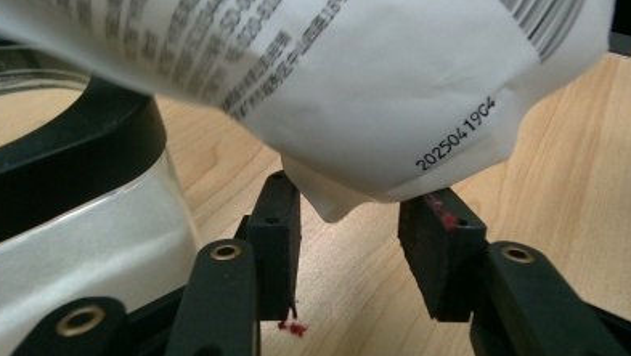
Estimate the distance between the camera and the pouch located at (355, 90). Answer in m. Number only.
0.061

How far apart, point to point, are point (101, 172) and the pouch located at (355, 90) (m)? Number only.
0.056

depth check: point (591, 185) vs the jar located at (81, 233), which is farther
point (591, 185)

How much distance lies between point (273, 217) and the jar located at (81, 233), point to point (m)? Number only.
0.046

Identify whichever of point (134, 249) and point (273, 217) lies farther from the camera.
point (134, 249)

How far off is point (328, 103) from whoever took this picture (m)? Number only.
0.062

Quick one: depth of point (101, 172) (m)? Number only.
0.075

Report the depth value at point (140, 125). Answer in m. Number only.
0.078

